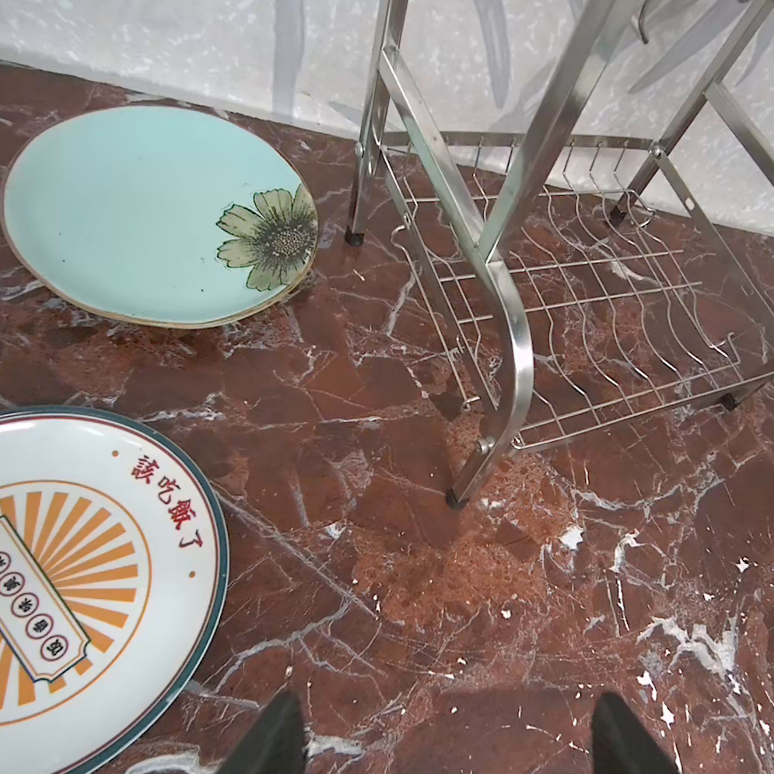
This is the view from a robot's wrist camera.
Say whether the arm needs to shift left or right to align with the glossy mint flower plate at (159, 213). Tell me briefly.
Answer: left
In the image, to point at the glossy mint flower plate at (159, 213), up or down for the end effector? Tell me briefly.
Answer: Nudge it up.
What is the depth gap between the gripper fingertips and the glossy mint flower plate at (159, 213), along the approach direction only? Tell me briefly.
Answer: 35.2 cm or so.
